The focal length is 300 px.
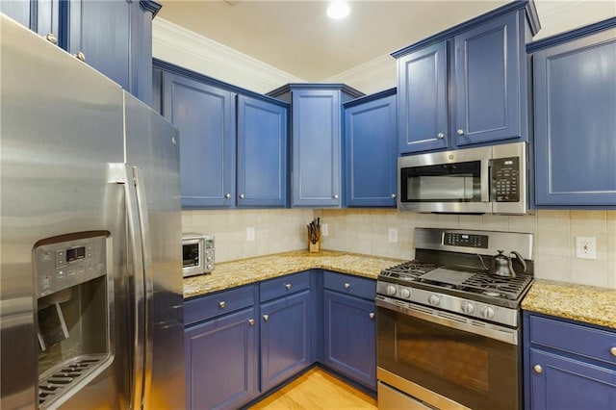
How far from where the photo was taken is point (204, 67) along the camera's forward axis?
8.07ft

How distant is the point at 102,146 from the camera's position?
726mm

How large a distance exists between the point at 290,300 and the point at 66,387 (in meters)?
1.66

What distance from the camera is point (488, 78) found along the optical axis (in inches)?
69.3

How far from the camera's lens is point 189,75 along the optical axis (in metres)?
1.99

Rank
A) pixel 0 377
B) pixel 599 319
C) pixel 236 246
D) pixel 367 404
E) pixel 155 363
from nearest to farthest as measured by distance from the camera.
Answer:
pixel 0 377 < pixel 155 363 < pixel 599 319 < pixel 367 404 < pixel 236 246

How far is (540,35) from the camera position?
6.57ft

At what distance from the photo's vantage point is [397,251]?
8.46 ft

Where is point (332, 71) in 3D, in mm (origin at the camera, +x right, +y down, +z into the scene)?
(247, -1340, 3004)

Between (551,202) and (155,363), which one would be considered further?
(551,202)

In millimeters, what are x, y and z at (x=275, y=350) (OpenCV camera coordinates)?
(-231, 1043, 2137)

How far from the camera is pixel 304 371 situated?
240cm

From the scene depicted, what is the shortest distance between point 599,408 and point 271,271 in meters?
1.78

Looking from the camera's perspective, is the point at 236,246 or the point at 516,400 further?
the point at 236,246

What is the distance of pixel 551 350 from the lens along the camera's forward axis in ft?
4.56

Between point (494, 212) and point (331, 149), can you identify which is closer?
point (494, 212)

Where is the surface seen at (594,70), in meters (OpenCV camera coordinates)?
(1.45, -0.68, 1.52)

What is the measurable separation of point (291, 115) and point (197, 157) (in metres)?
0.95

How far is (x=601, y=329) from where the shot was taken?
1.28m

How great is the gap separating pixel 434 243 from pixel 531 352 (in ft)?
3.09

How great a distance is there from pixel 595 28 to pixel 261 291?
2.37 meters

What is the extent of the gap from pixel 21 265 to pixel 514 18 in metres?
2.31

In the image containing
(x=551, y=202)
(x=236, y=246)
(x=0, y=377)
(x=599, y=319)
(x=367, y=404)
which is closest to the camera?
(x=0, y=377)
